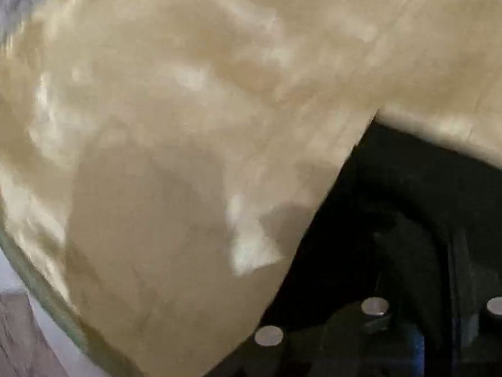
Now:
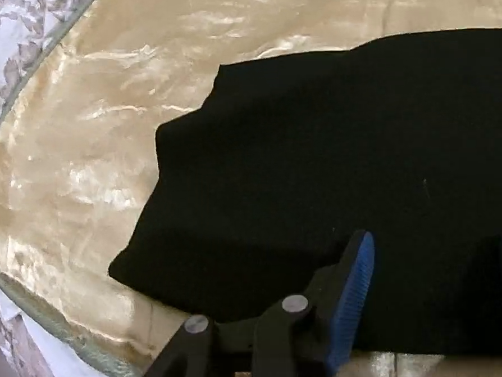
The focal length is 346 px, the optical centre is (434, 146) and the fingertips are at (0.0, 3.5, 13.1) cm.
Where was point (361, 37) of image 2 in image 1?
out of view
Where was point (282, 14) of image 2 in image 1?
[431, 66]
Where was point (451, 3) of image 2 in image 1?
out of view
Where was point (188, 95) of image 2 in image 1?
[331, 132]
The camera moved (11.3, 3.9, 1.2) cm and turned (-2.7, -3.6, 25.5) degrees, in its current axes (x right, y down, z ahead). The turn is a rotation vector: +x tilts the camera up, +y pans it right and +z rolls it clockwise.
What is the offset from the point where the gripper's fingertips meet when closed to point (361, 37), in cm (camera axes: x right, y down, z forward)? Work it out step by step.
Same point in image 1: out of view, so can't triangulate
Depth ≈ 22.1 cm
Right of the camera ≈ -4.9 cm
Down from the camera ≈ -7.3 cm
Offset = (right, down, depth) − fingertips = (-4.9, -7.3, 22.1) − (0.0, 3.5, 13.1) = (-4.9, -10.8, 9.0) cm
Between the fingers? no
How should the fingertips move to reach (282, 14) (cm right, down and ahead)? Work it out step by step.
Same point in image 1: (431, 66)
Lens distortion: too large to triangulate
Depth ≈ 25.9 cm
Right of the camera ≈ -13.0 cm
Down from the camera ≈ -11.2 cm
Offset = (right, down, depth) − fingertips = (-13.0, -11.2, 25.9) − (0.0, 3.5, 13.1) = (-13.0, -14.7, 12.8) cm
Between the fingers? no
